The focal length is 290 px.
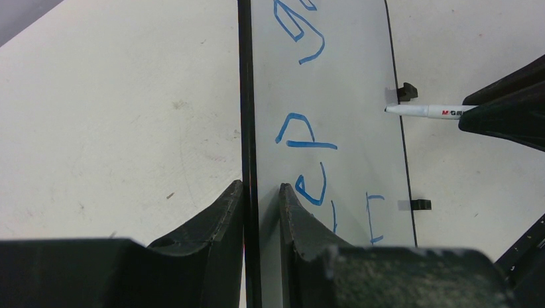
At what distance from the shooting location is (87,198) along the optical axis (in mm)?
392

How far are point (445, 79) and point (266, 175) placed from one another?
0.38m

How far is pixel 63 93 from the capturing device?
1.372 feet

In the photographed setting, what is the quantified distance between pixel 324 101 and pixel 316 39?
0.05m

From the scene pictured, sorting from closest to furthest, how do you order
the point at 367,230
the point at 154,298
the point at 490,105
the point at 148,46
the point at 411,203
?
the point at 154,298, the point at 490,105, the point at 367,230, the point at 411,203, the point at 148,46

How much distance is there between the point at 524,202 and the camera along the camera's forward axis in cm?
37.3

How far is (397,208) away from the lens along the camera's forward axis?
1.023ft

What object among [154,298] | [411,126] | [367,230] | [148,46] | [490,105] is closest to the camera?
[154,298]

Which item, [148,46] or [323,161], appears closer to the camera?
[323,161]

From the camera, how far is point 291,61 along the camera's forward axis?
175mm

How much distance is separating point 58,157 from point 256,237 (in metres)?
0.41

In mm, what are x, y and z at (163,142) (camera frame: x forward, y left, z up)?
(402, 153, 17)

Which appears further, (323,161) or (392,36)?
(392,36)

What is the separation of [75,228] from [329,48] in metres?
0.40

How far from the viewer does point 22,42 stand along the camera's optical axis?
43.4cm

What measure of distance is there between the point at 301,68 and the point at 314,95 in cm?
2.0

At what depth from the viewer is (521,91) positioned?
16.7 cm

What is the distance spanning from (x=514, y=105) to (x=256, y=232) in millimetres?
163

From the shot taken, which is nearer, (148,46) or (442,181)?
(442,181)

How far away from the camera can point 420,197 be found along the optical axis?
378 millimetres

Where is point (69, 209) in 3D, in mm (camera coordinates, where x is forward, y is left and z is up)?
(391, 280, -77)

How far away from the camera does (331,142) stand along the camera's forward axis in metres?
0.20

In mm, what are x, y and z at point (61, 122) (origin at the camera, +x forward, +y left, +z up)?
(411, 305, 45)
